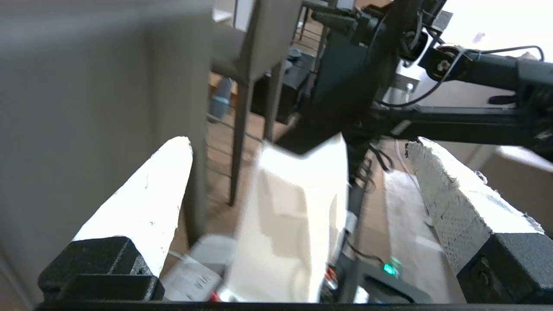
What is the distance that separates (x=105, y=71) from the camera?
0.248m

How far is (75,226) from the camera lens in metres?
0.270

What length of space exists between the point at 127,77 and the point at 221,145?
123.4 centimetres

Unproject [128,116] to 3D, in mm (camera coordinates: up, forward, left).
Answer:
(48, 299, 163)

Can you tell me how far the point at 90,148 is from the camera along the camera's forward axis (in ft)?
0.848

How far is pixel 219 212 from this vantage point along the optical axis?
1135mm

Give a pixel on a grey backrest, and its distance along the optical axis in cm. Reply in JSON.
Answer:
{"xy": [99, 108], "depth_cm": 25.4}

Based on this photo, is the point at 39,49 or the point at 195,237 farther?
the point at 195,237

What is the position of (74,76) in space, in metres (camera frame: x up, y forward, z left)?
(0.066, 0.216, 0.162)

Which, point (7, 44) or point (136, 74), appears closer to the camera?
point (7, 44)

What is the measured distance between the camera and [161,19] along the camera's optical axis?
30.9 cm

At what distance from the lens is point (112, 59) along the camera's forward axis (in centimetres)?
25.2

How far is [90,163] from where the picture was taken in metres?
0.263

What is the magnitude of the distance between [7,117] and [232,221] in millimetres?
980

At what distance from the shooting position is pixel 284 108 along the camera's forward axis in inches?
67.69

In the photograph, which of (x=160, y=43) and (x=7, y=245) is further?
(x=160, y=43)

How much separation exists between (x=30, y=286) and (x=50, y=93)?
176 mm

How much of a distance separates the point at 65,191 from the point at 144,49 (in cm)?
16.1
